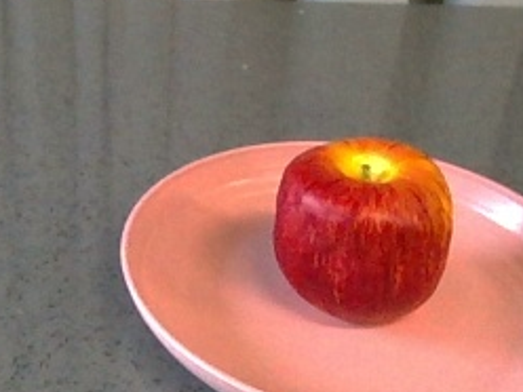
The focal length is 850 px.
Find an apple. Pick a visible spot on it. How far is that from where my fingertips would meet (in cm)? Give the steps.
Where the fingertips would meet: at (214, 360), depth ≈ 10.2 cm
Apple: at (363, 228), depth ≈ 30.2 cm
Forward = object depth - fingertip depth = 30.2 - 10.2 = 20.0 cm
Right of the fingertips ≈ 7.1 cm
Down from the fingertips ≈ -0.5 cm
Distance = sqrt(forward^2 + right^2 + down^2) = sqrt(20.0^2 + 7.1^2 + (-0.5)^2) = 21.2 cm
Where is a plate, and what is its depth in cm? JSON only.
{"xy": [205, 298], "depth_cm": 35.2}
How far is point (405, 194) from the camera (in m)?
0.309
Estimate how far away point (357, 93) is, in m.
0.560
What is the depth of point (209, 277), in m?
0.365
